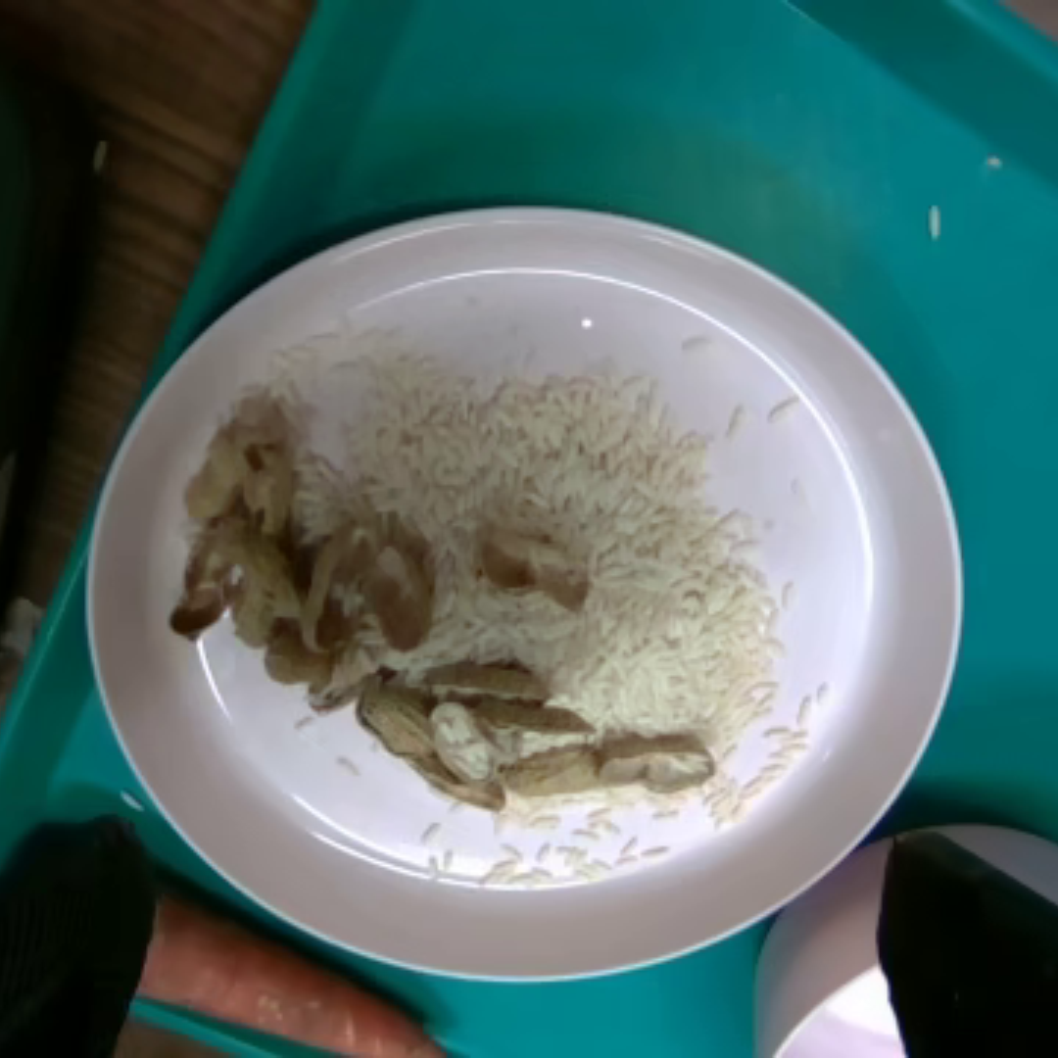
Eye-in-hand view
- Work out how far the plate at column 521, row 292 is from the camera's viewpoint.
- 7.5 inches
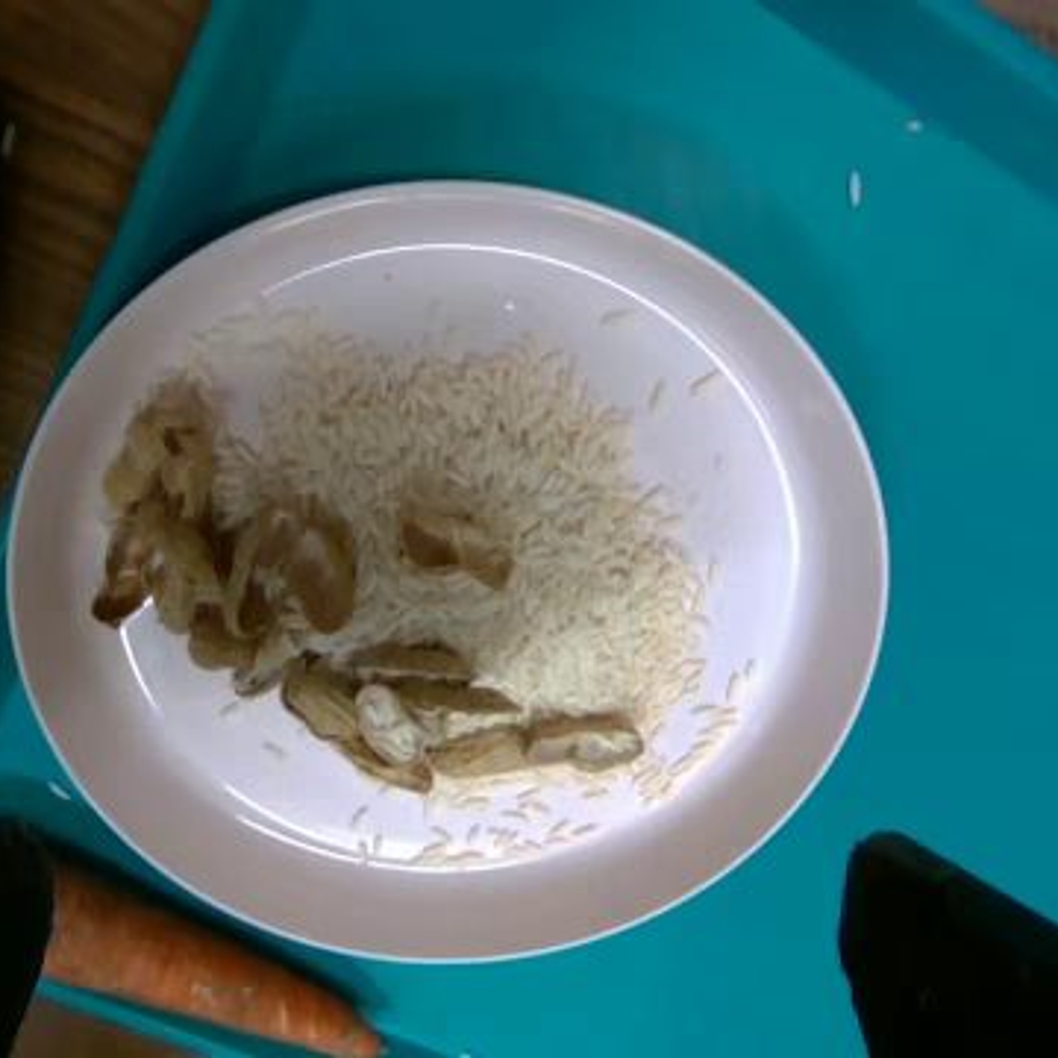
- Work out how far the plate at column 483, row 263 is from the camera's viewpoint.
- 7.4 inches
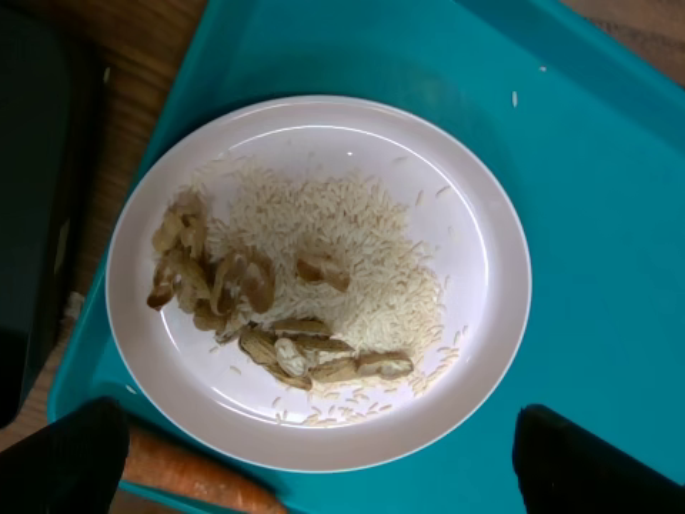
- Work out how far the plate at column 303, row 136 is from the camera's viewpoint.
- 7.5 inches
